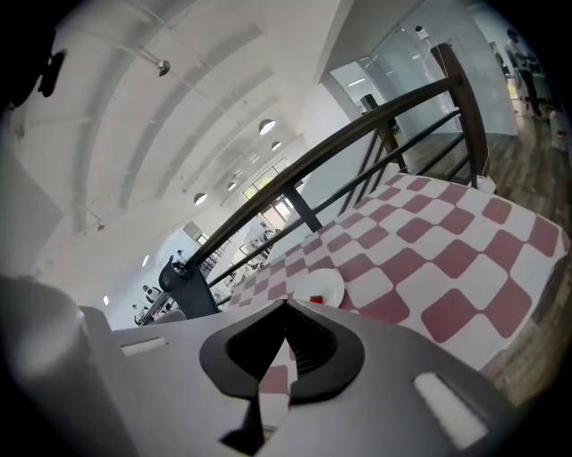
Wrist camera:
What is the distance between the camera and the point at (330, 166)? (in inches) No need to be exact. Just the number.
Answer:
72
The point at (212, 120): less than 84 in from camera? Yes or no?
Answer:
no
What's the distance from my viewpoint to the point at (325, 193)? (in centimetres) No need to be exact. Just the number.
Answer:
191
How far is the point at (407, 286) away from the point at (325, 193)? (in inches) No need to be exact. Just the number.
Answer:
74
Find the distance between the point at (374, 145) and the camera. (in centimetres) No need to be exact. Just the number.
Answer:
171
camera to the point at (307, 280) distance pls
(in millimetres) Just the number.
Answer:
385
